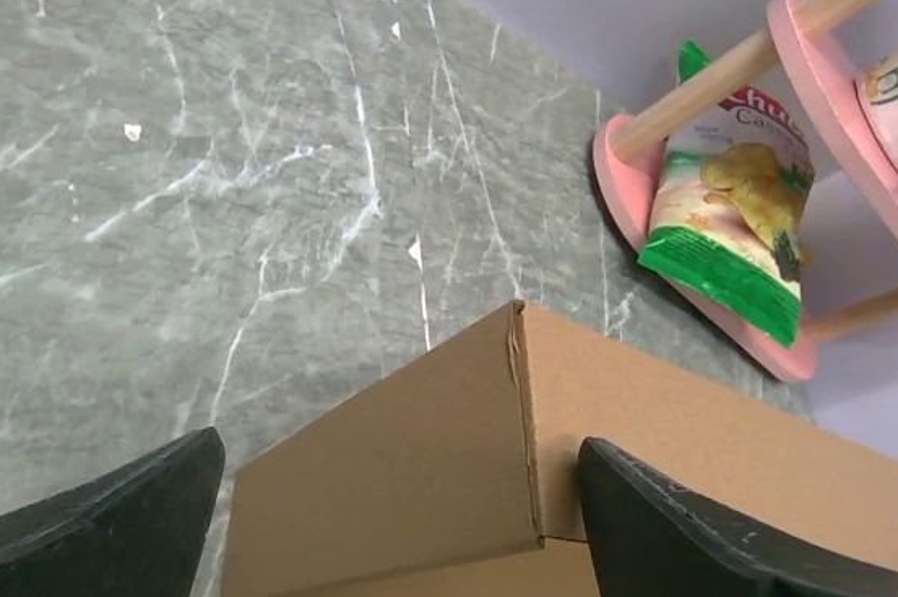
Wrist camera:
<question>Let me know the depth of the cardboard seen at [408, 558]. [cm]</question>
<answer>17.1 cm or so.</answer>
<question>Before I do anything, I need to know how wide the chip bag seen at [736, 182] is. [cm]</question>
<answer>Best guess: 12.5 cm.</answer>
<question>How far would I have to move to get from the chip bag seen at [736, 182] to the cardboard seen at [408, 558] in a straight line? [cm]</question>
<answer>About 51.4 cm.</answer>
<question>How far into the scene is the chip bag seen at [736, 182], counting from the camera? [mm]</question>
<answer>The chip bag seen at [736, 182] sits about 548 mm away.</answer>
